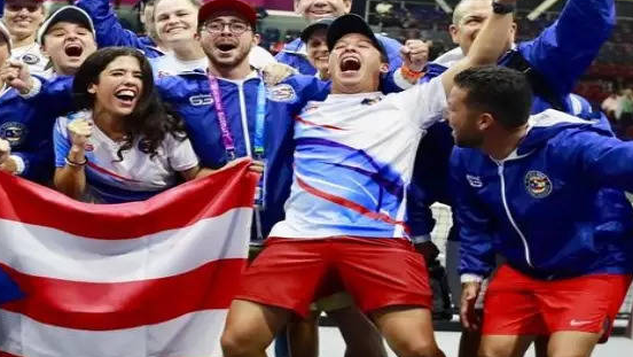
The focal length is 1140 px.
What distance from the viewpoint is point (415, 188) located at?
5.14 m

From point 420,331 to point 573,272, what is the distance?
606 millimetres

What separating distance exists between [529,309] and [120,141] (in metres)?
1.78

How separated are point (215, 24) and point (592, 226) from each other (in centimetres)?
169

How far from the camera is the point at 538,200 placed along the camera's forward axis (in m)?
4.28

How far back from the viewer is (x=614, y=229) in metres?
4.36

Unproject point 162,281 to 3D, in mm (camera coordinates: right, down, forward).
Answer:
(-651, 436, 4751)

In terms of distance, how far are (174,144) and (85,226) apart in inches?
20.3

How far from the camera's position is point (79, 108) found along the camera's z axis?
4844mm

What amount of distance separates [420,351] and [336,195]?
685 mm

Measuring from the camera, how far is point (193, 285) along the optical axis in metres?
4.76

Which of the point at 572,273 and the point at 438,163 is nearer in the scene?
the point at 572,273

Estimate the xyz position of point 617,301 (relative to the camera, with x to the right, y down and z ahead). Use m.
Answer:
(1.10, 0.45, 4.31)

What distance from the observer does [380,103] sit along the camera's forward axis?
457cm

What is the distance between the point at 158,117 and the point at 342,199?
842 millimetres

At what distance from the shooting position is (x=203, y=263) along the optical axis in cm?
477

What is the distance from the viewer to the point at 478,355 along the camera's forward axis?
15.2 ft

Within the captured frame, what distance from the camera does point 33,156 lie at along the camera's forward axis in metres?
4.97

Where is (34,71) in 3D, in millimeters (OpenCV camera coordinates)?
(-1284, -488, 5101)
